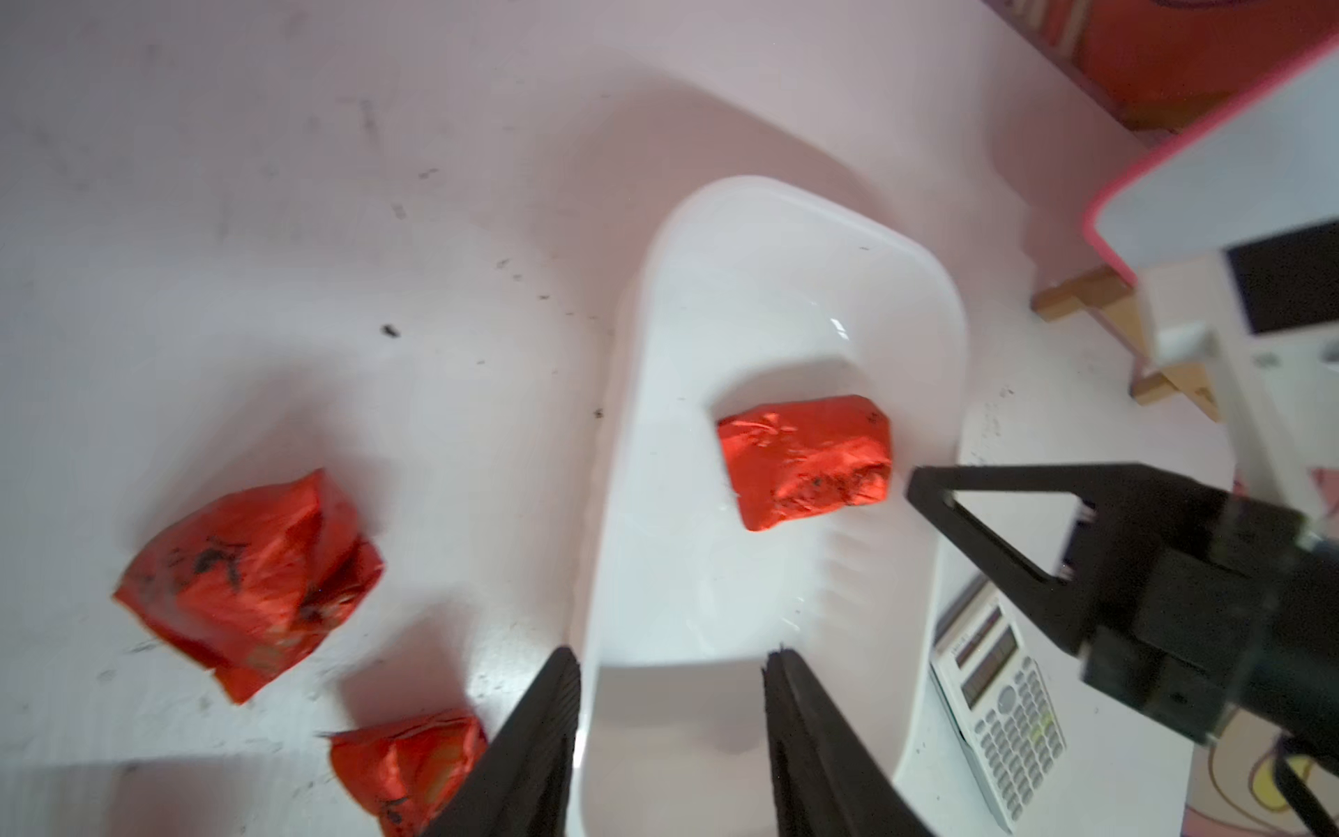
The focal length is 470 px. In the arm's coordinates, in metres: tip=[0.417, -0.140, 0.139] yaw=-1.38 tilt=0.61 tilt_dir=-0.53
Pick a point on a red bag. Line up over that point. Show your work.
Red bag: at (402, 765)
Going straight down, the gripper lands at: (554, 530)
Offset right in the image: about -0.057 m
Offset up in the image: about -0.064 m
Image right, in the arm's axes = (cos(yaw), sin(yaw)) = (cos(-1.38), sin(-1.38)) = (0.190, -0.982)
Image up, in the arm's axes = (-sin(yaw), cos(yaw)) = (0.982, 0.190)
Move = offset right * image right + offset up * image up = -0.057 * (0.190, -0.982) + (-0.064) * (0.982, 0.190) = (-0.074, 0.044) m
Goal = tip + move = (0.417, -0.140) + (-0.074, 0.044) = (0.343, -0.096) m
Distance to move = sqrt((-0.074)^2 + 0.044^2) = 0.086 m
Already lined up (within 0.02 m)? 0.086 >= 0.02, so no
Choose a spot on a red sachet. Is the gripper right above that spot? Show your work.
Red sachet: at (258, 573)
Going straight down, the gripper lands at: (554, 530)
Offset right in the image: about -0.088 m
Offset up in the image: about 0.009 m (measured in the arm's xy plane; from this camera angle, the point appears below the landing spot)
Image right, in the arm's axes = (cos(yaw), sin(yaw)) = (cos(-1.38), sin(-1.38)) = (0.190, -0.982)
Image up, in the arm's axes = (-sin(yaw), cos(yaw)) = (0.982, 0.190)
Move = offset right * image right + offset up * image up = -0.088 * (0.190, -0.982) + 0.009 * (0.982, 0.190) = (-0.008, 0.088) m
Goal = tip + move = (0.417, -0.140) + (-0.008, 0.088) = (0.409, -0.052) m
Distance to move = sqrt((-0.008)^2 + 0.088^2) = 0.088 m
Lined up (within 0.02 m)? 0.088 >= 0.02, so no
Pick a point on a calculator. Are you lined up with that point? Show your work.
Calculator: at (992, 687)
Going straight down, the gripper lands at: (554, 530)
Offset right in the image: about 0.291 m
Offset up in the image: about -0.129 m
Image right, in the arm's axes = (cos(yaw), sin(yaw)) = (cos(-1.38), sin(-1.38)) = (0.190, -0.982)
Image up, in the arm's axes = (-sin(yaw), cos(yaw)) = (0.982, 0.190)
Move = offset right * image right + offset up * image up = 0.291 * (0.190, -0.982) + (-0.129) * (0.982, 0.190) = (-0.071, -0.310) m
Goal = tip + move = (0.417, -0.140) + (-0.071, -0.310) = (0.346, -0.450) m
Distance to move = sqrt((-0.071)^2 + (-0.310)^2) = 0.318 m
Lined up (within 0.02 m)? 0.318 >= 0.02, so no
